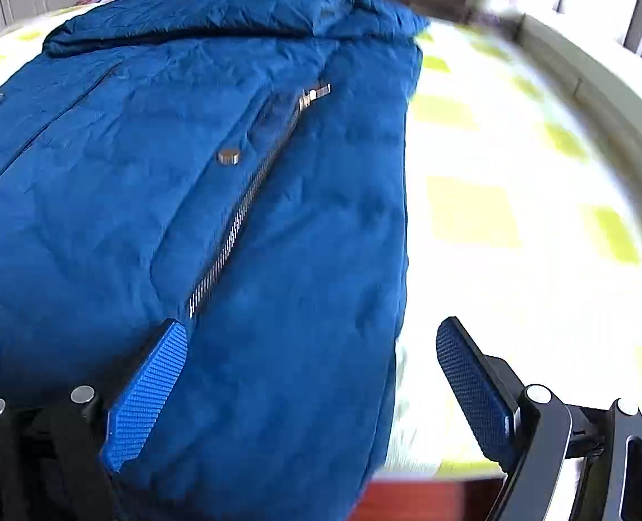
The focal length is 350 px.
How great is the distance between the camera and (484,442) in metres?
0.074

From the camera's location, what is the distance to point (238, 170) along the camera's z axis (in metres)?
0.167

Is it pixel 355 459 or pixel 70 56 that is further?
pixel 70 56

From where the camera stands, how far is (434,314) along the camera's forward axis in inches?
5.60

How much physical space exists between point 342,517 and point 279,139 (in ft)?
0.592

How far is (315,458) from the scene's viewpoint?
9.6 centimetres

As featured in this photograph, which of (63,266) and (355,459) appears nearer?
(355,459)

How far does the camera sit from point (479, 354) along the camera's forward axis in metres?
0.089

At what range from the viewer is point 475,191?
0.635ft

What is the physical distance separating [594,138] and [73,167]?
0.453 metres

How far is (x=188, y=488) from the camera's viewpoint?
0.281ft

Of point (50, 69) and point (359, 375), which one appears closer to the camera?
point (359, 375)

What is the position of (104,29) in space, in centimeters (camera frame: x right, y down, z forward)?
(-27.1, -28.3, 29.8)

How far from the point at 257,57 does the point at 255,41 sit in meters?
0.047

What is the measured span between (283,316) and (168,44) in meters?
0.319

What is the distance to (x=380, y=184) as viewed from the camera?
6.58 inches

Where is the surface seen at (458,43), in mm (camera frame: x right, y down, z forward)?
(195, -294, 385)

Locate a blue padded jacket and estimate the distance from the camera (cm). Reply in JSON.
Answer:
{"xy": [176, 210], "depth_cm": 14.7}
